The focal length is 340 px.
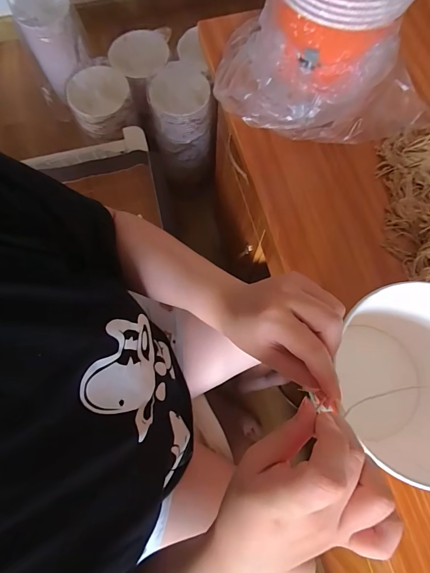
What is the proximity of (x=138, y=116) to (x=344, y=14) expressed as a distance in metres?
0.71

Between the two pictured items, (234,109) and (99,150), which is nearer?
(234,109)

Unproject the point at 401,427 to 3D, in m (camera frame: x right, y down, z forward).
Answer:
(0.215, 0.163, 0.385)

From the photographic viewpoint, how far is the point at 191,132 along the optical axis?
92.0cm

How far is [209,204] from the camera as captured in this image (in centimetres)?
113.5

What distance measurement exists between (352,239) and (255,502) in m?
0.36

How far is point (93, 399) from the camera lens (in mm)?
290

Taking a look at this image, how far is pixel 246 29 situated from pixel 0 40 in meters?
1.28

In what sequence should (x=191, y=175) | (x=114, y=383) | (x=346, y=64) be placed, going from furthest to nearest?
(x=191, y=175) → (x=346, y=64) → (x=114, y=383)

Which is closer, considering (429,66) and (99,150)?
(429,66)

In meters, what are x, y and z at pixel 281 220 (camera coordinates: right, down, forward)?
(0.090, -0.088, 0.455)

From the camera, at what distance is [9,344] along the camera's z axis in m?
0.22

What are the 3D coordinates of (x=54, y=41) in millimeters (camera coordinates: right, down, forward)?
(-441, -675, 937)

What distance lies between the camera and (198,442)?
0.63 m

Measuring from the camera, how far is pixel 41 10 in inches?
36.17

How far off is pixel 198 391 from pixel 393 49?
1.991ft

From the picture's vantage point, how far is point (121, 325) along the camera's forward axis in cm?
32.5

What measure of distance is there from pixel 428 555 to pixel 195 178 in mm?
1024

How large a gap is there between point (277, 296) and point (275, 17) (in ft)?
1.21

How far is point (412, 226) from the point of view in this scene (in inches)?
17.67

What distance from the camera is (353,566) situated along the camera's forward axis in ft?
1.91

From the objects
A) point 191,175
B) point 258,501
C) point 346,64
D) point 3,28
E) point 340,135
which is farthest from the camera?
point 3,28

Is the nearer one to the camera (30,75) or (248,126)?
(248,126)
